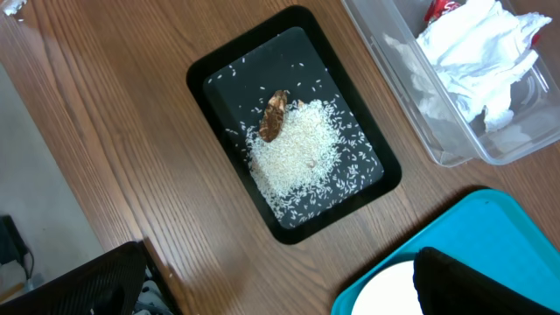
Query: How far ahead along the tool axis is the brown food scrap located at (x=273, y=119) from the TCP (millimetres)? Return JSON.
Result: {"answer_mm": 301}
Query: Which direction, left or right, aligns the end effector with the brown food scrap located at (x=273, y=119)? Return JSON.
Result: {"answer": "left"}
